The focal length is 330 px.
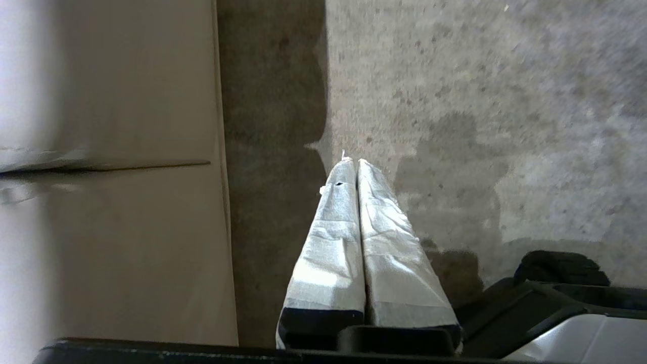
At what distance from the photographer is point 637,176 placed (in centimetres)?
51.7

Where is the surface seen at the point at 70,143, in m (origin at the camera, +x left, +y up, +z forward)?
(0.120, 0.021, 0.154)

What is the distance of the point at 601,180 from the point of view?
52.1 cm

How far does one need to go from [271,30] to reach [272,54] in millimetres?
37

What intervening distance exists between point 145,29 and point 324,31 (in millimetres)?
364

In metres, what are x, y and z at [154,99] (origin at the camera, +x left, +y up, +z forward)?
(0.115, 0.060, 0.223)

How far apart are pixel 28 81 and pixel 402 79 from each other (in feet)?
1.566

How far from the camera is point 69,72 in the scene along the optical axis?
14.5 centimetres

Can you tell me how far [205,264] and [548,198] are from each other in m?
0.528

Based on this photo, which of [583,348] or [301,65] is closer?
[583,348]

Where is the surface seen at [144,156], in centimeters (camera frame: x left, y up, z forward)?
(12.0, 2.1, 22.0)

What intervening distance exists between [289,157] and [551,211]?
43.7 centimetres

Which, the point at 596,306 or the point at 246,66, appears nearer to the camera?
the point at 596,306

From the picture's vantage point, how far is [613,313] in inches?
11.58

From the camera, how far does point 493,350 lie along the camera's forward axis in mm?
326

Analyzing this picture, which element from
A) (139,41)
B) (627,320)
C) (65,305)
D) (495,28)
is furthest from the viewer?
(495,28)

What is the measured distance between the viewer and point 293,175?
541 mm

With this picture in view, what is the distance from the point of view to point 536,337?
0.300m

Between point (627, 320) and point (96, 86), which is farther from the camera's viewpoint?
point (627, 320)

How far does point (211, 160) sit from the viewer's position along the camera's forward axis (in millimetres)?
353

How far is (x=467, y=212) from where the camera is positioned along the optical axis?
1.760ft

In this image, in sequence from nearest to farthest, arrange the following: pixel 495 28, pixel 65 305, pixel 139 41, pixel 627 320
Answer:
pixel 65 305
pixel 139 41
pixel 627 320
pixel 495 28

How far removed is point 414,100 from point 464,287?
323 mm
